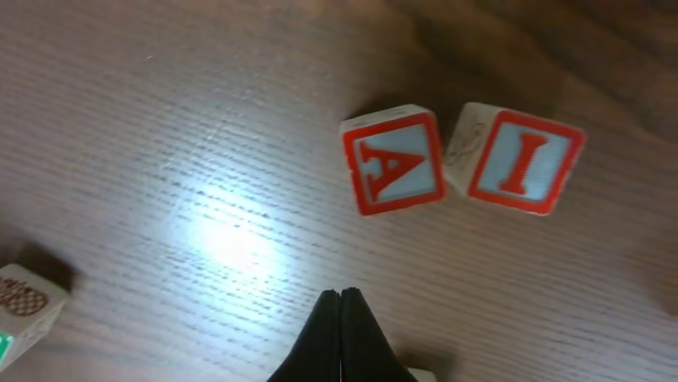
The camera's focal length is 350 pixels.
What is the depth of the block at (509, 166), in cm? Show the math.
Physical span ≈ 2.9 cm
Opposite edges: (500, 204), (523, 114)
Span in pixels = √((523 − 500)² + (204 − 114)²) = 93 px
Distance = focal length × physical span ÷ span in pixels = 350 × 2.9 ÷ 93 = 10.9 cm
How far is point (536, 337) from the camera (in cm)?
16.4
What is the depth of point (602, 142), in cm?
13.4
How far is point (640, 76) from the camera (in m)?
0.13
